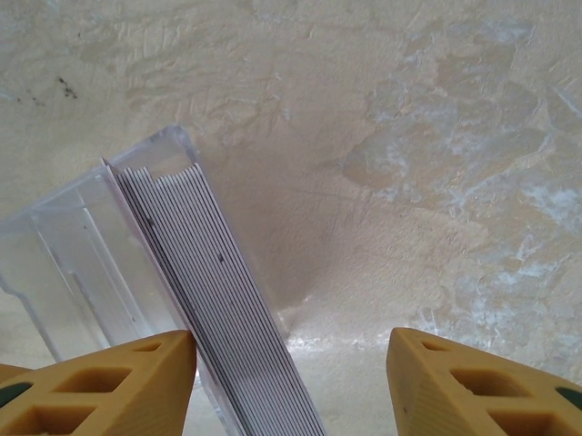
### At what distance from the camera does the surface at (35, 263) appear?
It's about 184 millimetres away.

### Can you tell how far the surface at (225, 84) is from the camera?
156 millimetres or so.

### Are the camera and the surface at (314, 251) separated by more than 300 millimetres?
No.

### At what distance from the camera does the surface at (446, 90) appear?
147 millimetres.

